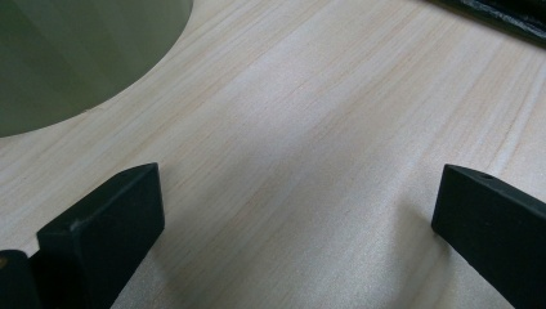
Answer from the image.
Who is nearer to the camera, pixel (262, 23) or the bin near (71, 52)?
bin near (71, 52)
Who is nearer to the camera, pixel (227, 204) or pixel (191, 84)?
pixel (227, 204)
Could you estimate how far pixel (113, 25) is from the camera? Give it in cm.
10.3
